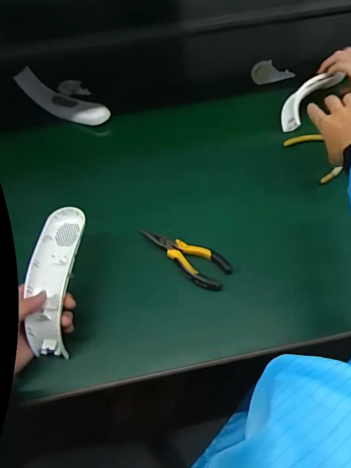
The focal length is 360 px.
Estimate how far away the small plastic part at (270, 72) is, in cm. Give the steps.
Opposite edges: (252, 81), (294, 73)
Actual span ≈ 8.8 cm
Apparent span = √((294 − 252)² + (81 − 73)²) = 43 px
Distance = focal length × actual span / apparent span = 360 × 8.8 / 43 = 73.7 cm
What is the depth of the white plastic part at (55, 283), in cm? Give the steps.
Opposite edges: (61, 207), (42, 355)
Actual span ≈ 19.8 cm
Apparent span = √((61 − 42)² + (355 − 207)²) = 149 px
Distance = focal length × actual span / apparent span = 360 × 19.8 / 149 = 47.8 cm
